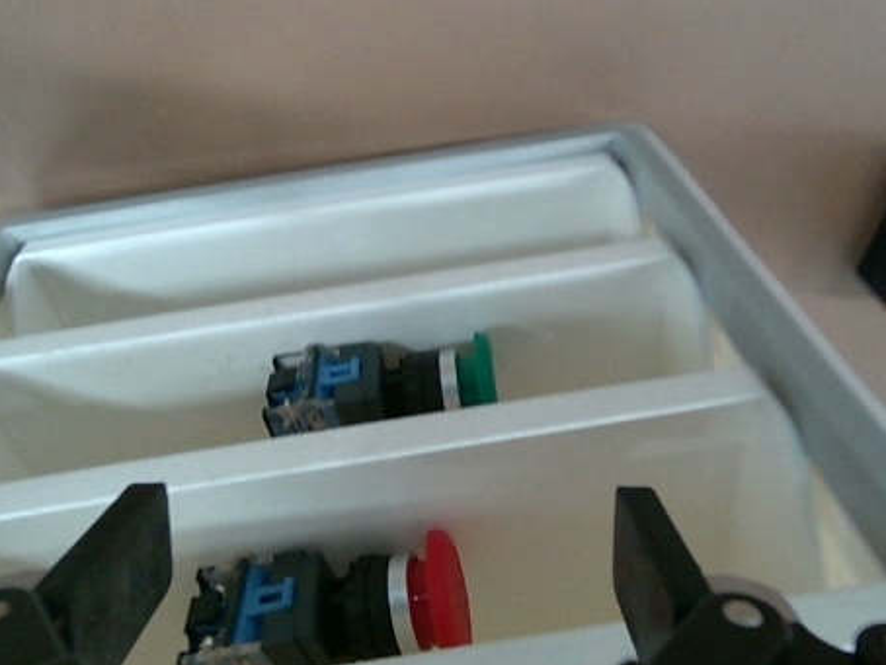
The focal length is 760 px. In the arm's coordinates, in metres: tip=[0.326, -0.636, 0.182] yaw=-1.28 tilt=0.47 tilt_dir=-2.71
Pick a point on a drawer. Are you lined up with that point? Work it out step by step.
Drawer: at (824, 369)
Going straight down, the gripper lands at: (380, 167)
Offset right in the image ≈ 0.115 m
Offset up in the image ≈ 0.004 m
Image right, in the arm's axes = (cos(yaw), sin(yaw)) = (cos(-1.28), sin(-1.28)) = (0.287, -0.958)
Image up, in the arm's axes = (-sin(yaw), cos(yaw)) = (0.958, 0.287)
Move = offset right * image right + offset up * image up = 0.115 * (0.287, -0.958) + 0.004 * (0.958, 0.287) = (0.037, -0.109) m
Target = tip + move = (0.326, -0.636) + (0.037, -0.109) = (0.363, -0.745) m
Length of the move = sqrt(0.037^2 + (-0.109)^2) = 0.115 m
Lined up (within 0.02 m)? 0.115 >= 0.02, so no
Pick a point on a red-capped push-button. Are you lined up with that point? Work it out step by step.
Red-capped push-button: at (324, 605)
Going straight down, the gripper lands at: (380, 167)
Offset right in the image ≈ -0.022 m
Offset up in the image ≈ -0.059 m
Image right, in the arm's axes = (cos(yaw), sin(yaw)) = (cos(-1.28), sin(-1.28)) = (0.287, -0.958)
Image up, in the arm's axes = (-sin(yaw), cos(yaw)) = (0.958, 0.287)
Move = offset right * image right + offset up * image up = -0.022 * (0.287, -0.958) + (-0.059) * (0.958, 0.287) = (-0.063, 0.004) m
Target = tip + move = (0.326, -0.636) + (-0.063, 0.004) = (0.263, -0.632) m
Length of the move = sqrt((-0.063)^2 + 0.004^2) = 0.063 m
Lined up (within 0.02 m)? 0.063 >= 0.02, so no
